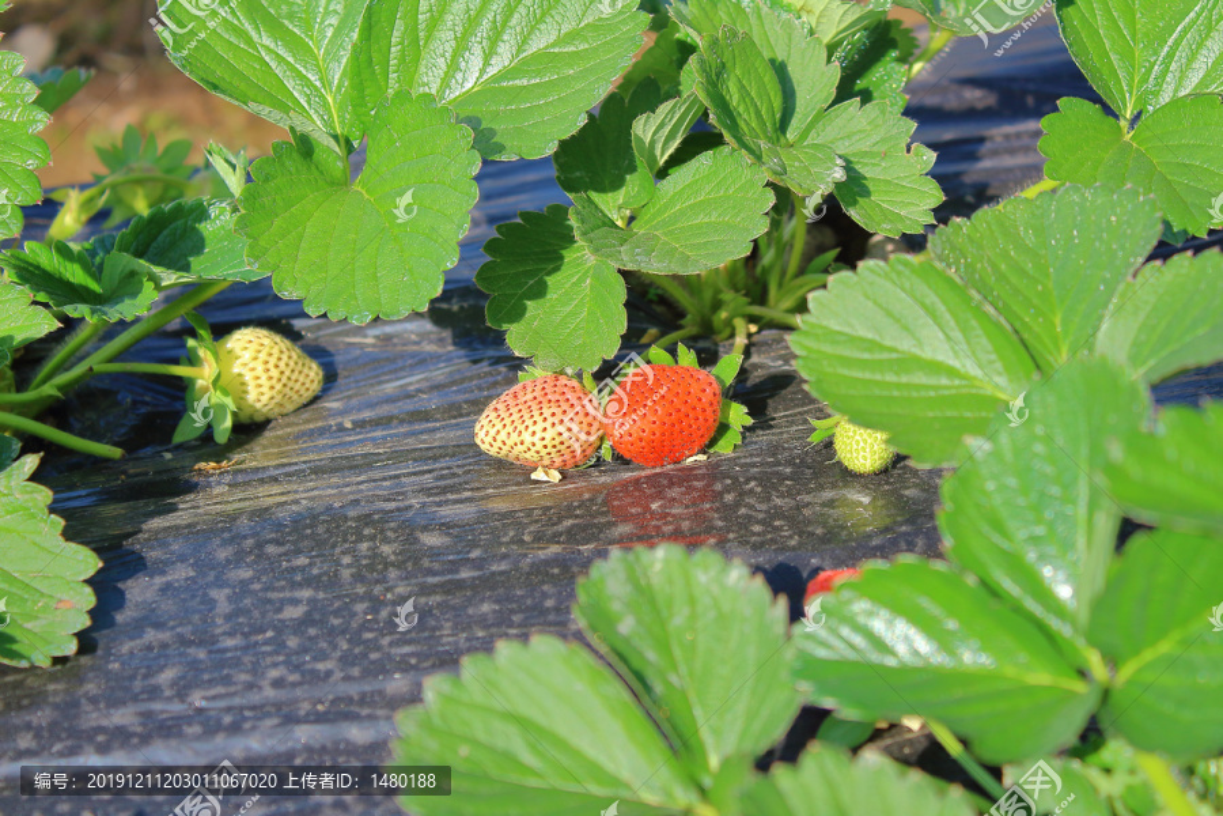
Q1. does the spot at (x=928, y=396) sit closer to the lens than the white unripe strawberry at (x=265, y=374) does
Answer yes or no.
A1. Yes

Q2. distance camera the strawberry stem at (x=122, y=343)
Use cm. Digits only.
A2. 37.4

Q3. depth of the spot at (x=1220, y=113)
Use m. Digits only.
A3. 0.326

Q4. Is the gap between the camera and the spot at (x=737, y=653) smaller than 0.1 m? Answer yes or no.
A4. No

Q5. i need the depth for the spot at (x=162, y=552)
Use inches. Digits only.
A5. 12.5

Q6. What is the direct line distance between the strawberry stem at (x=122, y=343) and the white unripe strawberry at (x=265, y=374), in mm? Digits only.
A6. 49

